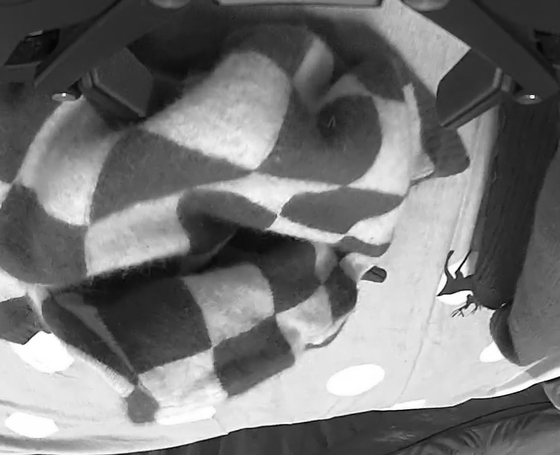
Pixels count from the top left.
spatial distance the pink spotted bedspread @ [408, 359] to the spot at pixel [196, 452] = 61.5 centimeters
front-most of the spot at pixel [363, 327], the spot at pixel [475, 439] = the spot at pixel [363, 327]
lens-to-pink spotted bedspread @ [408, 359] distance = 47.1 centimeters
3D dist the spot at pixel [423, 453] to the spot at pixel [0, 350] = 96.7 centimeters
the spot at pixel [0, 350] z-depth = 33.5 centimeters
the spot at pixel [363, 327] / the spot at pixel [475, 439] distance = 86.4 centimeters
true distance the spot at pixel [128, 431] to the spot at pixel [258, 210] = 41.4 centimeters
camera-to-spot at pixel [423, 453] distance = 93.2 centimeters
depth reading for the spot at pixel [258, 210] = 20.8 centimeters
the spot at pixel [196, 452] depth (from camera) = 85.7 centimeters
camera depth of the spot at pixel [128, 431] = 47.5 centimeters
